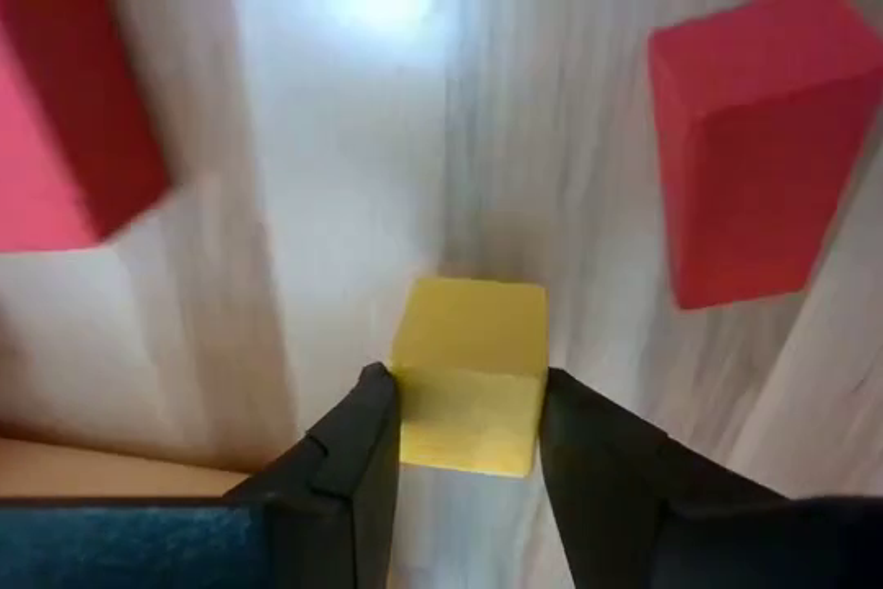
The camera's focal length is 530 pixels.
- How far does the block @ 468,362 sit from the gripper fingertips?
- 14 mm
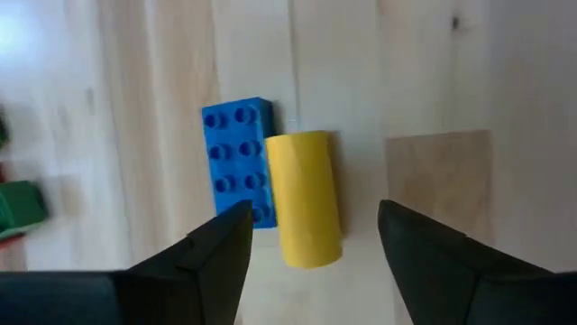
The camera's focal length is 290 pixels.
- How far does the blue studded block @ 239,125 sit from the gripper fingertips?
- 60 mm
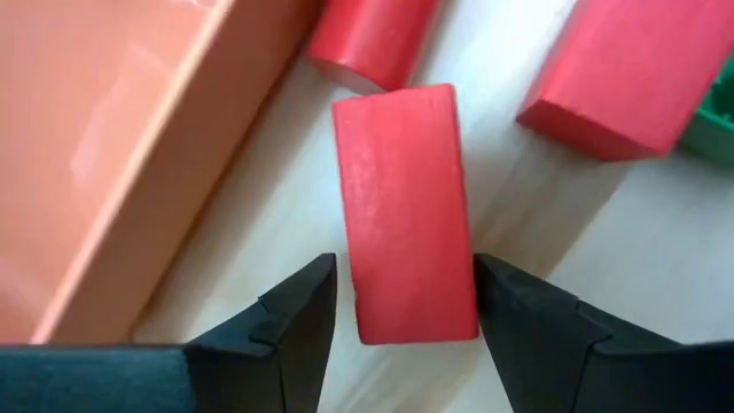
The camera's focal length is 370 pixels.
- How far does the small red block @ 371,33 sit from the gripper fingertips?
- 66 mm
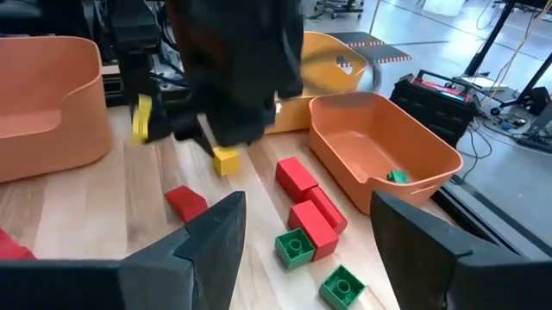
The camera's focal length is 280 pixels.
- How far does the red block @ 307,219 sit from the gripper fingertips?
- 220 mm
